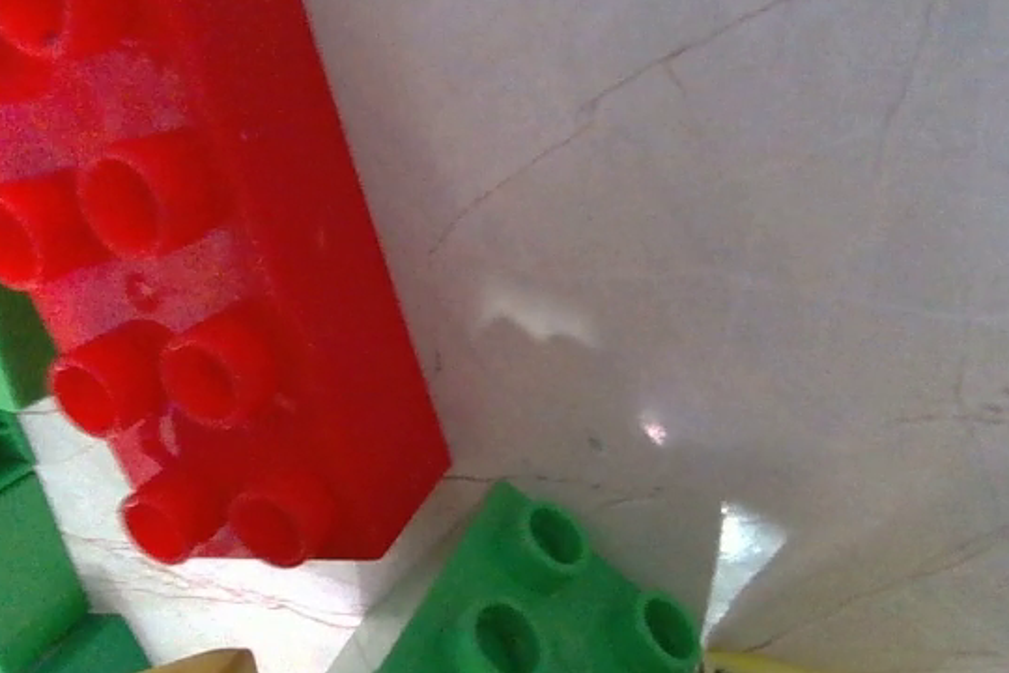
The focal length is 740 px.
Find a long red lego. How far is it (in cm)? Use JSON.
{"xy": [133, 109], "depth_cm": 6.1}
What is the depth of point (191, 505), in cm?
7.7
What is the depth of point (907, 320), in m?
0.06
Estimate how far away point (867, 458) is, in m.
0.07
